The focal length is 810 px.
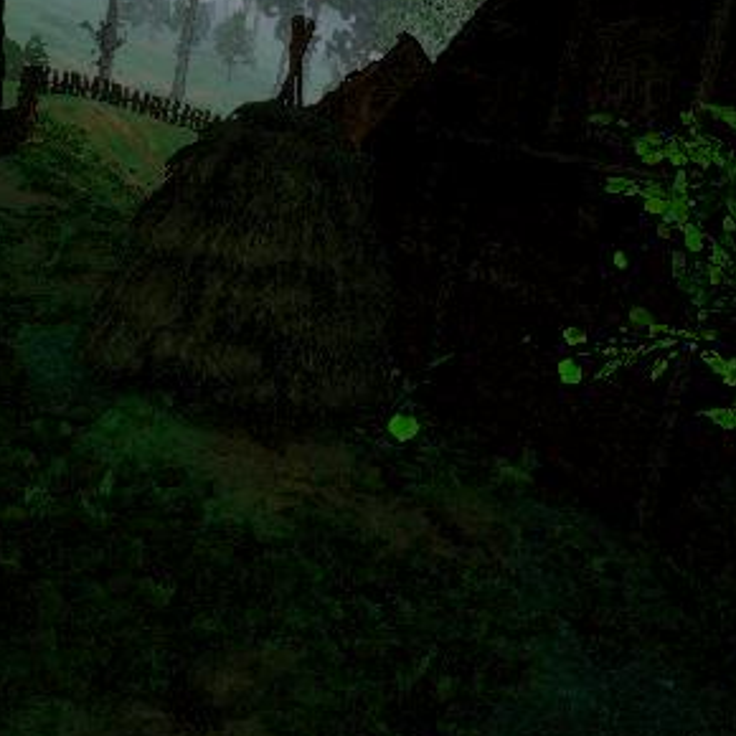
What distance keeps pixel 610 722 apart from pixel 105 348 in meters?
5.95

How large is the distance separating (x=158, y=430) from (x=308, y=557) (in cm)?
201

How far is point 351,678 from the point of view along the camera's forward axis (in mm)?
5665

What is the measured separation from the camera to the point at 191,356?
8.29 metres

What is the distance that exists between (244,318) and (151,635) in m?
3.23

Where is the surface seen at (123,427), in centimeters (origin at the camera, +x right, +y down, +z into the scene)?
(-214, 52, 800)

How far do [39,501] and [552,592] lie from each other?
14.0ft

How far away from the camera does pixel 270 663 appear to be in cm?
584

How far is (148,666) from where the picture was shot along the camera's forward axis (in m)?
5.68

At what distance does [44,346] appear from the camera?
9.89 metres

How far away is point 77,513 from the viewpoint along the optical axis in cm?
703

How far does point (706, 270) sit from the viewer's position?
209 inches

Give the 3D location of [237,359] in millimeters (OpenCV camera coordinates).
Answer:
(-1191, -106, 8294)

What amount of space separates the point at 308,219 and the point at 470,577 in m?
3.94

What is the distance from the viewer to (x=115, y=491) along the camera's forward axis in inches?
288

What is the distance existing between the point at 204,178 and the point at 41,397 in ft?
9.07

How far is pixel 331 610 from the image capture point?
247 inches

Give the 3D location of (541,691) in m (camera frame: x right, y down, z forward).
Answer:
(1.27, 2.29, 5.76)
